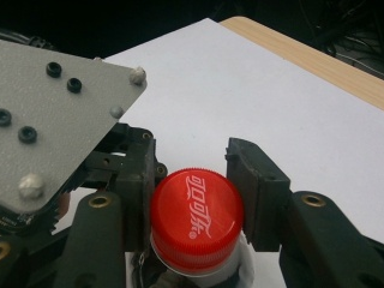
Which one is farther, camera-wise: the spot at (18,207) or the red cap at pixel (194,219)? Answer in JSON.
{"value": "red cap at pixel (194,219)"}
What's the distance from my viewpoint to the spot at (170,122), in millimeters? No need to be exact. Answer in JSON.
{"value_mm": 356}
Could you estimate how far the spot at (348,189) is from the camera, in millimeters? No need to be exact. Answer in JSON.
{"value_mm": 291}
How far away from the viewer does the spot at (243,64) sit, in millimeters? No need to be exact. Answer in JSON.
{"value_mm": 445}
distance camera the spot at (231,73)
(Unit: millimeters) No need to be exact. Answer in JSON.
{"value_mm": 427}
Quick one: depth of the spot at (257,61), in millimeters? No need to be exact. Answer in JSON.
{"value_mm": 448}
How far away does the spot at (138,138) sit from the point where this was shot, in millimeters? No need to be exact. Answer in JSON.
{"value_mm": 154}
